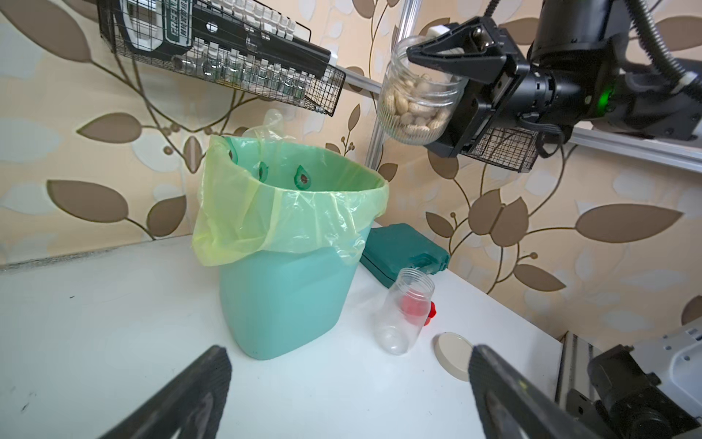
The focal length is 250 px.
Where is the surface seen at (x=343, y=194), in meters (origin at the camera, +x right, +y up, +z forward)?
(-0.008, 0.025, 0.271)

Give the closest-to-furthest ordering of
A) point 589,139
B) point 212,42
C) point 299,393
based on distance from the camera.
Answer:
point 299,393
point 212,42
point 589,139

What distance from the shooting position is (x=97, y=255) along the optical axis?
1.483ft

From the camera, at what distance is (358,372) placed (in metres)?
0.380

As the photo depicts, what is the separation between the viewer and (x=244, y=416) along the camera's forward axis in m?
0.297

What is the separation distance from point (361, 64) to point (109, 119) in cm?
63.2

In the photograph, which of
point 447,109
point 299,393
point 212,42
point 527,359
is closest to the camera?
point 447,109

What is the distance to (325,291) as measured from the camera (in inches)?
13.89

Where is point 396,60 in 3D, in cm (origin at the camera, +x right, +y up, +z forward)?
(4.5, 14.4, 23.8)

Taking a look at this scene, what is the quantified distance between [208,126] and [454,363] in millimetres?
659

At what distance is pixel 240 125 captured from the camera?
58.5cm

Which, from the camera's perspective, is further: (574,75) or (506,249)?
(506,249)

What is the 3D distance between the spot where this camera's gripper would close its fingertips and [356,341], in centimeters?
36.7

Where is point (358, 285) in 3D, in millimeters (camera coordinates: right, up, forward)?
(19, -144, 560)

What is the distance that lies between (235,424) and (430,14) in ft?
3.359

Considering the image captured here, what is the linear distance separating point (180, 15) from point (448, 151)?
39.5cm

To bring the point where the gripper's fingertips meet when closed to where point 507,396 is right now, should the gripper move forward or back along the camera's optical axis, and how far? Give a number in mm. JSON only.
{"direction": "back", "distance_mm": 23}

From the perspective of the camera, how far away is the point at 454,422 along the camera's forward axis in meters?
0.352

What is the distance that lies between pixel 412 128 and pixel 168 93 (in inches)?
19.08

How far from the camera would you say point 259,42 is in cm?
39.4

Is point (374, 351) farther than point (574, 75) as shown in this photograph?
Yes

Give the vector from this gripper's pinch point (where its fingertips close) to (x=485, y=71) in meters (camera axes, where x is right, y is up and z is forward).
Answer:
(0.125, 0.178, 0.131)

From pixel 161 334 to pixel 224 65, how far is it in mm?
395

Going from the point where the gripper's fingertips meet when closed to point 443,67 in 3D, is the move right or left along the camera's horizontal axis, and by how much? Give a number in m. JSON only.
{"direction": "right", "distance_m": 0.088}

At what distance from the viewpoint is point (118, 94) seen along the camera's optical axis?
424 millimetres

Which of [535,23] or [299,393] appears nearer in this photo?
[299,393]

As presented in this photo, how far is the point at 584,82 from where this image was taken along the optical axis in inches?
10.09
